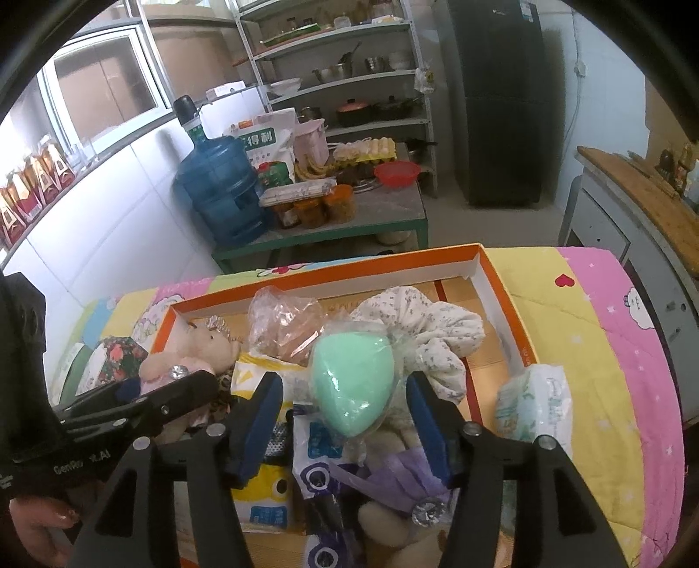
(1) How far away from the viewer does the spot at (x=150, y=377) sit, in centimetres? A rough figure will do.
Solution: 15 cm
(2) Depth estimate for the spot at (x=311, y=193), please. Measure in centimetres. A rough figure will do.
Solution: 78 cm
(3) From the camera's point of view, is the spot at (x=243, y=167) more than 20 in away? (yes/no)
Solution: yes
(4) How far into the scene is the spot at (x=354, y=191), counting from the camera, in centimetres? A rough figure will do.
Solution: 95 cm
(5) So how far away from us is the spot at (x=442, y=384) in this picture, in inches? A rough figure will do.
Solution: 5 in
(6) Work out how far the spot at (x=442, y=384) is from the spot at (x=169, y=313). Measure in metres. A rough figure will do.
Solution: 0.25 m
